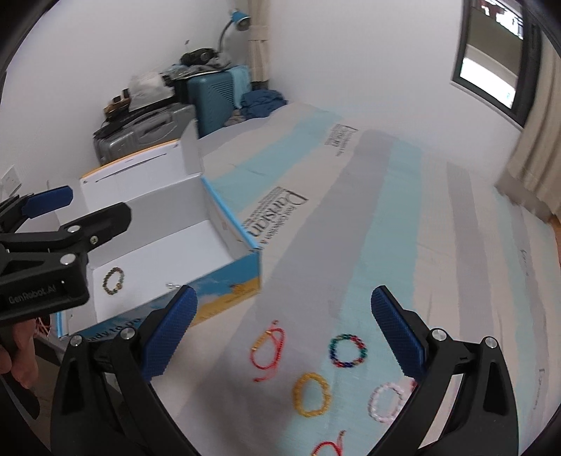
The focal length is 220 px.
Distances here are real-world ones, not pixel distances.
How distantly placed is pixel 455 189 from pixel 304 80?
36.92 inches

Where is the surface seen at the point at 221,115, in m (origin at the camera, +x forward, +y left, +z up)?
(0.931, 0.323, 0.558)

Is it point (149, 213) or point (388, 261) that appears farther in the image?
point (388, 261)

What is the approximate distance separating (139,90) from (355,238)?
939 millimetres

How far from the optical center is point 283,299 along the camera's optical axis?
0.370 meters

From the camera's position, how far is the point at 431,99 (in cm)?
73.2

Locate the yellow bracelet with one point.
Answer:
(311,395)

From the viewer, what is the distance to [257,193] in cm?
58.5

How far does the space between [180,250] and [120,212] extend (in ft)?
1.125

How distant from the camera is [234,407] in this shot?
0.755 ft

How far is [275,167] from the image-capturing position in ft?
2.267

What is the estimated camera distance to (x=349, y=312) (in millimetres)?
362

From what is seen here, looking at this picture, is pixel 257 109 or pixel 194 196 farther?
pixel 257 109

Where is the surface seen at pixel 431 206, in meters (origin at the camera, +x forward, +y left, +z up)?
(0.628, -0.504, 0.077)

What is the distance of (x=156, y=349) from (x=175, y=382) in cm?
28.6

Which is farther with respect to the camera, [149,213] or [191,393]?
[149,213]

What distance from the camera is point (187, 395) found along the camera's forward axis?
0.747 feet

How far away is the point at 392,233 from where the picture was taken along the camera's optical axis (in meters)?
0.524
